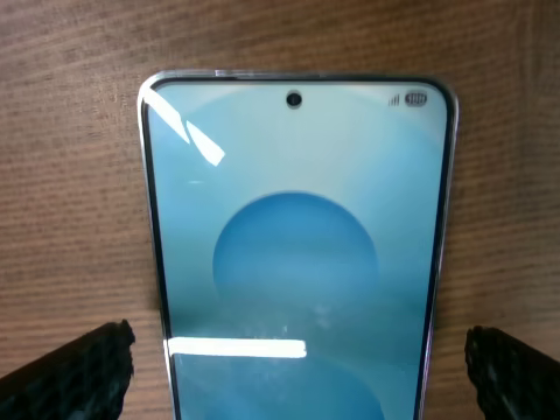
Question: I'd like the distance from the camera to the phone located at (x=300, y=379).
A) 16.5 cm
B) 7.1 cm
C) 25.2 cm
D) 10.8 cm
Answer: D)

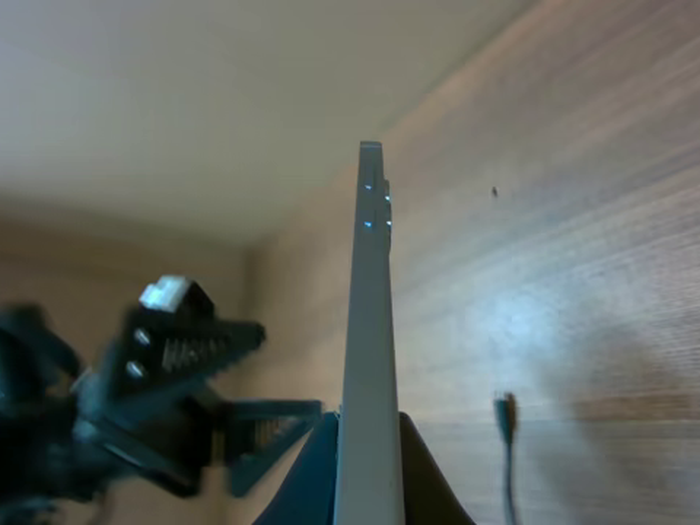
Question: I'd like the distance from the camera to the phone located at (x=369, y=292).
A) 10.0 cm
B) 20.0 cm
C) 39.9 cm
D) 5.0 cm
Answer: A)

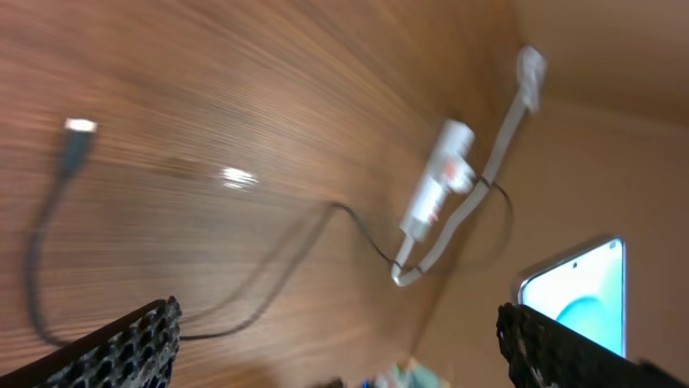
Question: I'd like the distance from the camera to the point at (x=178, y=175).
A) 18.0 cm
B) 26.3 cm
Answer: B)

